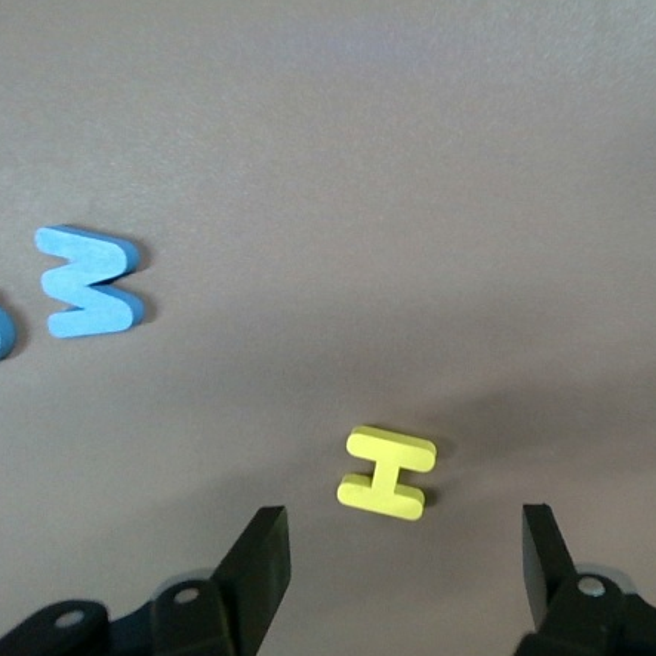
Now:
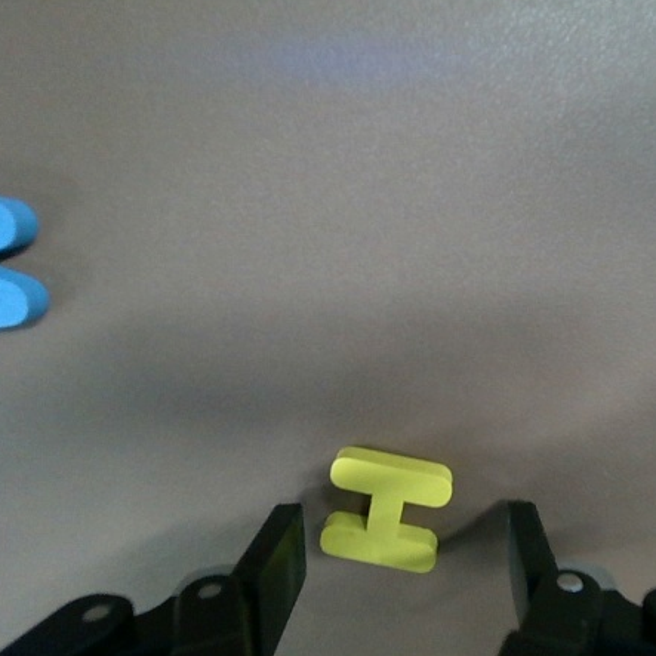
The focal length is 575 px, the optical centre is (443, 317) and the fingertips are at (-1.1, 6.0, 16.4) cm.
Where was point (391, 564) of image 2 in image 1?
[389, 513]
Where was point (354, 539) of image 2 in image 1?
[362, 494]
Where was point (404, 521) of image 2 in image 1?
[399, 481]
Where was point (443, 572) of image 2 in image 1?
[430, 517]
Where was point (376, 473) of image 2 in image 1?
[380, 445]
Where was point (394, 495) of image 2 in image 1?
[393, 462]
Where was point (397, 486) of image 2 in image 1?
[395, 456]
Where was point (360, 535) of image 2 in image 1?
[367, 491]
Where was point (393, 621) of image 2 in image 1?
[390, 555]
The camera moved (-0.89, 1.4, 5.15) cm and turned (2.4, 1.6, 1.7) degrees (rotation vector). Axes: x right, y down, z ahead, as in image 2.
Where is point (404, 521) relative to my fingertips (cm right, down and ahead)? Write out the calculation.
Same point in image 1: (399, 481)
Lens distortion: small, but the point shifts too little to triangulate reliably
Depth by eye ≈ 15.8 cm
Right of the camera = (x − centre x) × depth / focal length = (404 − 443) × 15.8 / 575 = -1.1 cm
Down from the camera = (y − centre y) × depth / focal length = (521 − 317) × 15.8 / 575 = 5.6 cm
Offset = (right, down, depth) − fingertips = (-1.1, 5.6, 15.8) − (-1.1, 6.0, 16.4) = (0.0, -0.4, -0.6) cm
Would the fingertips close on that exact spot? yes
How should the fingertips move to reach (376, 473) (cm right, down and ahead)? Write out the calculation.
Same point in image 1: (380, 445)
Lens distortion: small
Corrected for the turn = (380, 445) rotated by (-2.4, -1.6, -1.7) degrees = (367, 473)
Shift in x = 367 − 376 = -9 px, too small to triangulate
Depth by eye ≈ 14.6 cm
Right of the camera = (x − centre x) × depth / focal length = (376 − 443) × 14.6 / 575 = -1.7 cm
Down from the camera = (y − centre y) × depth / focal length = (473 − 317) × 14.6 / 575 = 4.0 cm
Offset = (right, down, depth) − fingertips = (-1.7, 4.0, 14.6) − (-1.1, 6.0, 16.4) = (-0.6, -2.0, -1.8) cm
Would the fingertips close on that exact spot? no
